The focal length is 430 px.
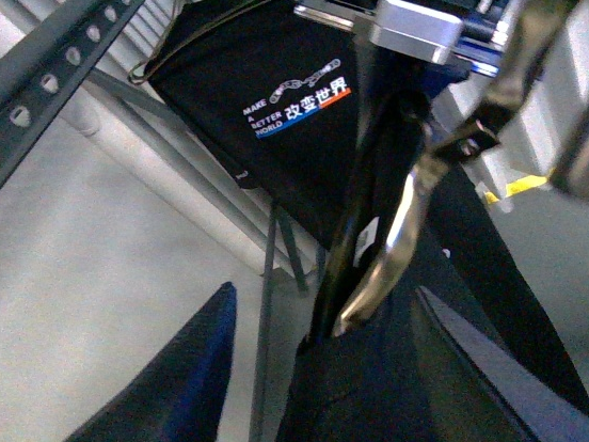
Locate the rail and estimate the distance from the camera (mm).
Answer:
(34, 95), 367 mm

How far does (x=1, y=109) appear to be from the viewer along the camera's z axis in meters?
0.330

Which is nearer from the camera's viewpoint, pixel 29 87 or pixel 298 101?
pixel 29 87

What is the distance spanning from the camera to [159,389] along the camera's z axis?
68 millimetres

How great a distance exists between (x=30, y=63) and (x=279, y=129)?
579 mm

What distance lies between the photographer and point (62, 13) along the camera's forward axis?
429mm

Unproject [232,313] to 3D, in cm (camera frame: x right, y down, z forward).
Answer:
(-1.4, 2.1, 9.8)

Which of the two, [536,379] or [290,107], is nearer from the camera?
[536,379]

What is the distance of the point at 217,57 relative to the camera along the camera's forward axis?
2.594 ft

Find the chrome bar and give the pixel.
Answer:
[397,240]

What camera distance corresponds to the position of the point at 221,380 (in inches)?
3.61

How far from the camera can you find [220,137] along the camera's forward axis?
88.7 cm

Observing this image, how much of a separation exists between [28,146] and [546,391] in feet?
1.313

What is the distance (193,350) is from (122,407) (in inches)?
0.64

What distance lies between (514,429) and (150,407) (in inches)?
2.18

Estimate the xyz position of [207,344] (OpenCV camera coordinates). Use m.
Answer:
(-0.016, 0.023, 0.079)

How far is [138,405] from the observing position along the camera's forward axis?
64mm

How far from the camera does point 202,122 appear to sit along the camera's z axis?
85.9 cm
